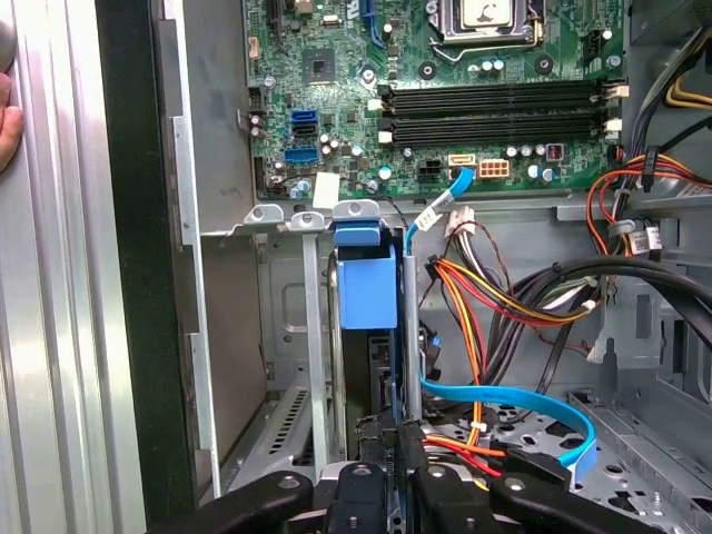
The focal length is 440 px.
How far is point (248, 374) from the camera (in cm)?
28.1
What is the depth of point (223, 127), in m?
0.256
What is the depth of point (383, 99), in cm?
28.6
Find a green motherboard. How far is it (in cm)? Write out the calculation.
Pixel: (342, 72)
Opposite edges: (250, 99), (623, 96)
Apparent span = sqrt((623 - 250)^2 + (99 - 96)^2) = 373 px
Real span ≈ 23.7 cm
Distance = focal length * real span / apparent span = 440 * 23.7 / 373 = 28.0 cm
